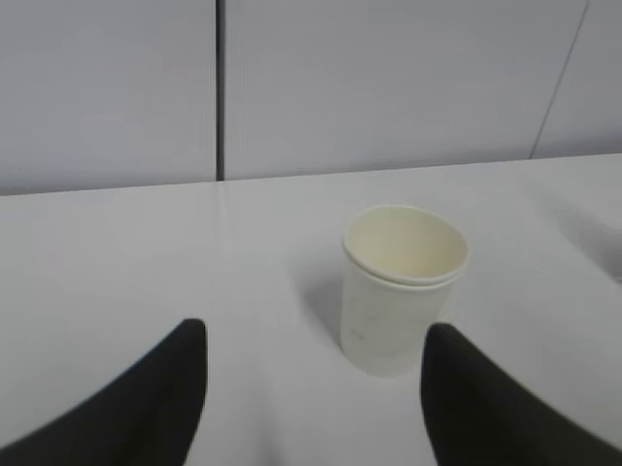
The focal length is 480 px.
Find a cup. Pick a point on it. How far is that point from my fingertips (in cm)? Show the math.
Where the fingertips would meet: pixel (320, 342), depth ~ 12.0 cm
Cup: pixel (406, 254), depth ~ 30.0 cm
Ahead = object depth - fingertip depth = 30.0 - 12.0 = 18.0 cm
Right of the fingertips ~ 5.8 cm
Down from the fingertips ~ -0.8 cm
Total distance = sqrt(ahead**2 + right**2 + down**2) = sqrt(18.0**2 + 5.8**2 + (-0.8)**2) = 18.9 cm
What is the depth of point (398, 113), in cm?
51.9
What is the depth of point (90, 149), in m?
0.443
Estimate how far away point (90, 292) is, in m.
0.338
